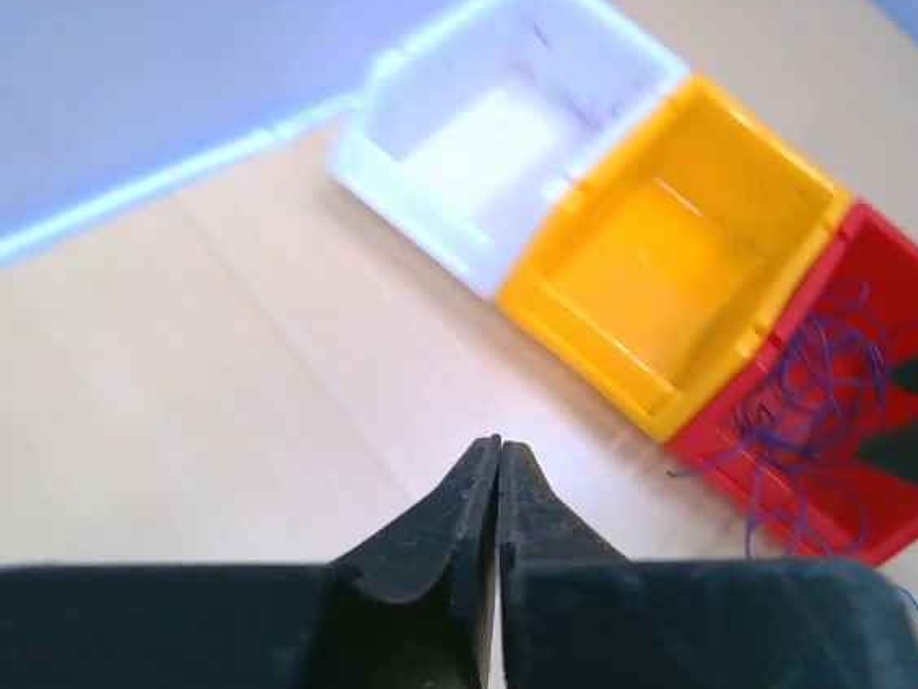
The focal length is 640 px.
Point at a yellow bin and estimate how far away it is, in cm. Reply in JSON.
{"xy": [656, 279], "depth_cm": 40.2}
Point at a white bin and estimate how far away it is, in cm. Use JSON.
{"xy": [497, 105], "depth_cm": 42.3}
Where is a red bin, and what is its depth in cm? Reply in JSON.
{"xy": [869, 251], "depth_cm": 36.5}
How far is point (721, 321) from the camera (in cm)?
37.7
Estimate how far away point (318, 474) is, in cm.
31.8
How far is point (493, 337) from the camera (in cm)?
36.7
